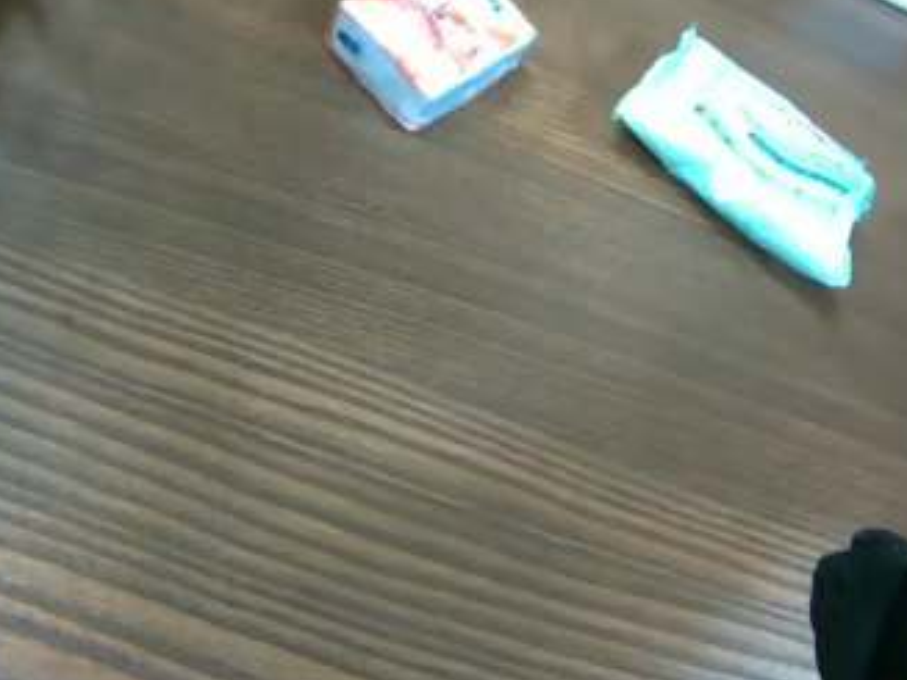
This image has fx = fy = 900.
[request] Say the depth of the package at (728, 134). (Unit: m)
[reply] roughly 0.387 metres
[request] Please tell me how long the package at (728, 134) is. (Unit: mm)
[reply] roughly 111 millimetres
